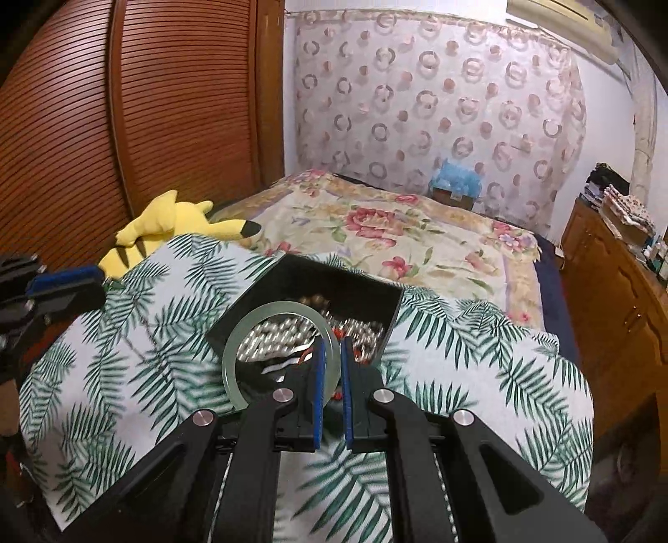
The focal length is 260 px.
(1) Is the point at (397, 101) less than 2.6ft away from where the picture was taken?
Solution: No.
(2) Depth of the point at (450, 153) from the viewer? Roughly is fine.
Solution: 5ft.
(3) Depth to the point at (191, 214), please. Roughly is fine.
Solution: 2ft.
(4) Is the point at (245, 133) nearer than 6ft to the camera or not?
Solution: Yes.
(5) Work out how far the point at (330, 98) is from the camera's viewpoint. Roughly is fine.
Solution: 6ft.
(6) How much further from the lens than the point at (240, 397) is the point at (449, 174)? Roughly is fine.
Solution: 5ft.
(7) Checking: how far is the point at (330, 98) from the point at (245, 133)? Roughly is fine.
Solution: 3ft.
